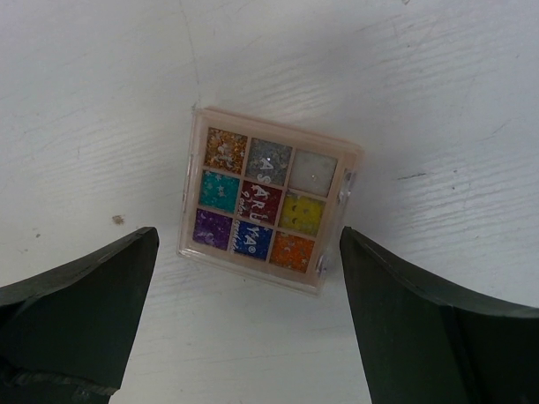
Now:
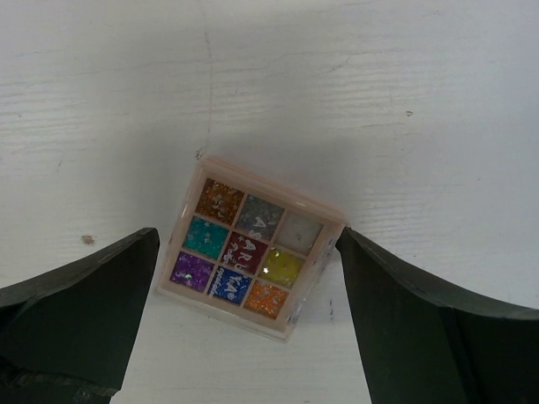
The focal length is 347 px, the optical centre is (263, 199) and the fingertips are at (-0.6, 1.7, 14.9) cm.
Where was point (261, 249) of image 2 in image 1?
[276, 195]
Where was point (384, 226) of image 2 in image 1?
[408, 143]
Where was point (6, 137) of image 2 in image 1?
[32, 136]
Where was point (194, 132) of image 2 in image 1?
[185, 87]
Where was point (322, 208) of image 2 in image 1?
[332, 141]
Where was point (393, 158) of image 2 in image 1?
[400, 59]
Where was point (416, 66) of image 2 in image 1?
out of view
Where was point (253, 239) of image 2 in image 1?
[265, 186]
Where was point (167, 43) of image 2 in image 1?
[139, 5]
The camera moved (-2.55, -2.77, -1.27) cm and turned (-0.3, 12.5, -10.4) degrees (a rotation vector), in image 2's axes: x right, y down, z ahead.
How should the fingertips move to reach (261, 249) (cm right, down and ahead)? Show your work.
In image 1: (276, 195)
Lens distortion: small
Corrected for the turn = (276, 195) rotated by (0.3, -12.5, 10.4) degrees = (201, 189)
Disparity in x = 201 - 261 = -60 px
Pixels from centre = 201 - 263 = -62 px
Depth = (focal length * move right - pixels from centre * move ahead) / disparity = (347 * (-2.55) - (-62) * (-1.27)) / (-60) = (-884.85 - 78.74) / (-60) = -963.59 / (-60) = 16.1 cm
Right of the camera = (x - centre x) * depth / focal length = (261 - 263) * 16.1 / 347 = -0.1 cm
Down from the camera = (y - centre y) * depth / focal length = (249 - 199) * 16.1 / 347 = 2.3 cm
Offset = (right, down, depth) - fingertips = (-0.1, 2.3, 16.1) - (-0.6, 1.7, 14.9) = (0.5, 0.6, 1.2) cm
Between the fingers? maybe
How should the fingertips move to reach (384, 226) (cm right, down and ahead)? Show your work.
In image 1: (408, 143)
Lens distortion: small
Corrected for the turn = (408, 143) rotated by (0.3, -12.5, 10.4) degrees = (333, 164)
Disparity in y = 164 - 226 = -62 px
Pixels from centre = 164 - 199 = -35 px
Depth = (focal length * move down - pixels from centre * move ahead) / disparity = (347 * (-2.77) - (-35) * (-1.27)) / (-62) = (-961.19 - 44.45) / (-62) = -1005.64 / (-62) = 16.2 cm
Right of the camera = (x - centre x) * depth / focal length = (384 - 263) * 16.2 / 347 = 5.6 cm
Down from the camera = (y - centre y) * depth / focal length = (226 - 199) * 16.2 / 347 = 1.3 cm
Offset = (right, down, depth) - fingertips = (5.6, 1.3, 16.2) - (-0.6, 1.7, 14.9) = (6.2, -0.4, 1.3) cm
Between the fingers? no
